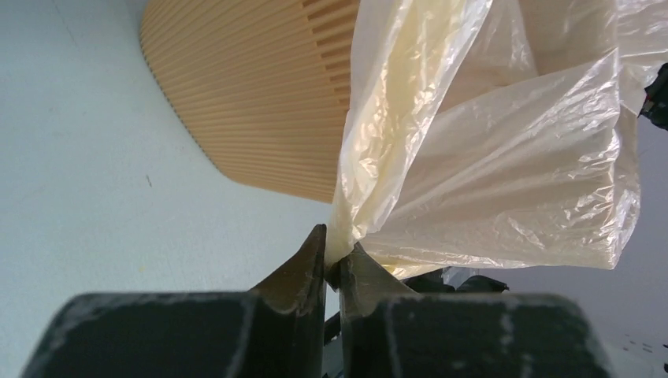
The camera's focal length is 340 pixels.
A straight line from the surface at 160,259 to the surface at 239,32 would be 8 inches long.
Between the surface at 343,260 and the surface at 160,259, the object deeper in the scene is the surface at 160,259.
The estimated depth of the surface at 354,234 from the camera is 4 inches.
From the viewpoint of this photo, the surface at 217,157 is 12 inches away.
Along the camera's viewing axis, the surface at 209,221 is 13 inches out.
